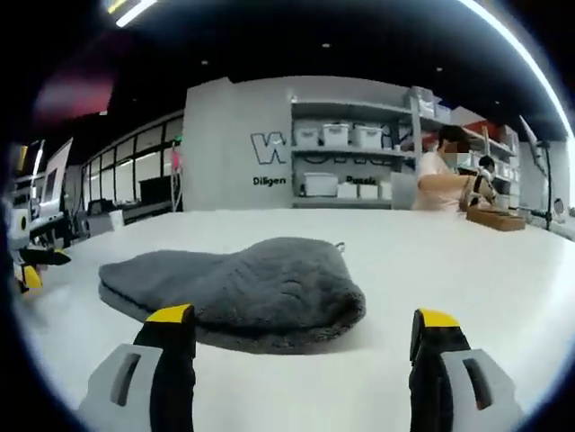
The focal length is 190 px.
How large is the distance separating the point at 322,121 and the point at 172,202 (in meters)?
2.48

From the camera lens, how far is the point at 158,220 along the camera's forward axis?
0.75m

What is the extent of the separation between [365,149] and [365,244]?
1757 millimetres

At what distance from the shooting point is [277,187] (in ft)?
8.68

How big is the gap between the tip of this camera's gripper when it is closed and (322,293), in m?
0.04

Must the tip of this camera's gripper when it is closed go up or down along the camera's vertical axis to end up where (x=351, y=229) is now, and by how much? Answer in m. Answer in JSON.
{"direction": "up", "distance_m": 0.042}

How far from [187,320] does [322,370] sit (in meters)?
0.10

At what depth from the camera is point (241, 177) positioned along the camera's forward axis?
260.6cm

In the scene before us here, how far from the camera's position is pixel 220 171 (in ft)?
8.33

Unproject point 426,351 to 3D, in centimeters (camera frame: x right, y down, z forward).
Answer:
(6.1, 6.1, 6.0)

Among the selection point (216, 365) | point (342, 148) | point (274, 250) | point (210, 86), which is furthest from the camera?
point (210, 86)

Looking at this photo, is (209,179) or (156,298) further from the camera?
(209,179)

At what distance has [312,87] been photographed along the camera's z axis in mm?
2299

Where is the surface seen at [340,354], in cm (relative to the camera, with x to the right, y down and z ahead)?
(3.5, 10.8, 13.0)

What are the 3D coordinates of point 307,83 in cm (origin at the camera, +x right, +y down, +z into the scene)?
(13.1, -211.8, 228.4)

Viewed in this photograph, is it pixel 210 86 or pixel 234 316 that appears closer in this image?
pixel 234 316

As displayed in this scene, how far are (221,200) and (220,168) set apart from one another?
0.47 meters

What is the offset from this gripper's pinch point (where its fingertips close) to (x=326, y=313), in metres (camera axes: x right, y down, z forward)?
(0.012, 0.021, 0.022)

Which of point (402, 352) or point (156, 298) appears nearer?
point (402, 352)

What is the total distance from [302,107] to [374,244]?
210.7 centimetres

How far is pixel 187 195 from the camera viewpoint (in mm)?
2519

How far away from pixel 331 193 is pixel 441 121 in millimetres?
1915

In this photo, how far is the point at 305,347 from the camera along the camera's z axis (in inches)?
5.54

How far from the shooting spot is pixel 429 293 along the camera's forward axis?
0.20m

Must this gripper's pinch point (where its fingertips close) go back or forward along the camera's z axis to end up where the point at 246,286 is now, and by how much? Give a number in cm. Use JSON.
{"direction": "forward", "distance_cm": 4.9}

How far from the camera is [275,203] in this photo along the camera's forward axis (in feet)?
8.85

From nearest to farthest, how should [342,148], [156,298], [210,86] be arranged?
1. [156,298]
2. [342,148]
3. [210,86]
